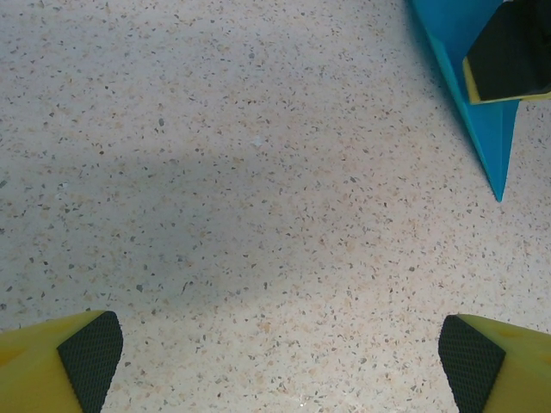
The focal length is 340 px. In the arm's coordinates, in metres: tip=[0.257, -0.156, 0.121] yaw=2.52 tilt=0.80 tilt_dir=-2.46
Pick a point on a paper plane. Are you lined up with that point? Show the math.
Paper plane: at (483, 125)
Where the gripper would land if lowered vertically: (231, 316)
Offset right in the image ≈ 0.191 m
Offset up in the image ≈ 0.143 m
Image right, in the arm's axes = (cos(yaw), sin(yaw)) = (cos(2.52), sin(2.52)) = (-0.813, 0.582)
Image up, in the arm's axes = (-sin(yaw), cos(yaw)) = (-0.582, -0.813)
Move = offset right × image right + offset up × image up = 0.191 × (-0.813, 0.582) + 0.143 × (-0.582, -0.813) = (-0.239, -0.005) m
New position = tip + move = (0.257, -0.156) + (-0.239, -0.005) = (0.018, -0.161) m
Distance to move = √((-0.239)² + (-0.005)²) = 0.239 m
Lined up (within 0.02 m)? 0.239 ≥ 0.02, so no
